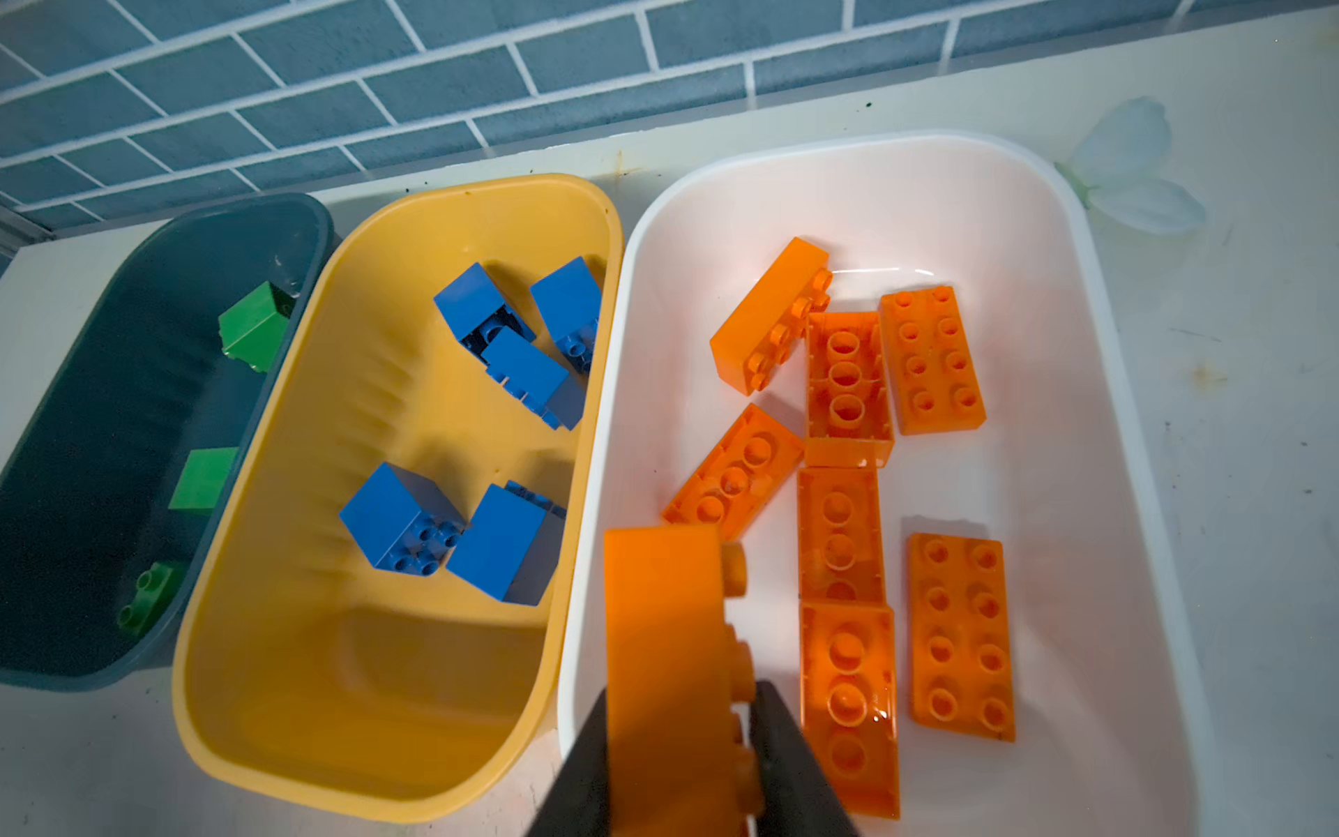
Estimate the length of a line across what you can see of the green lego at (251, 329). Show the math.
True size ≈ 4.8 cm
Edges: (237, 358), (273, 285)
Size in the image = √((273 − 237)² + (358 − 285)²) = 81 px
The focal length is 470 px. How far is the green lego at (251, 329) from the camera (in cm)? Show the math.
Depth = focal length × true size ÷ size in the image = 470 × 4.8 ÷ 81 = 27.9 cm
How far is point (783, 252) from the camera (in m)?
0.219
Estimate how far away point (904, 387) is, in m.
0.207
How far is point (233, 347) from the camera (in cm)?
29.2
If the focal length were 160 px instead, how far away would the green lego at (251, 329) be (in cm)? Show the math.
Depth = focal length × true size ÷ size in the image = 160 × 4.8 ÷ 81 = 9.5 cm
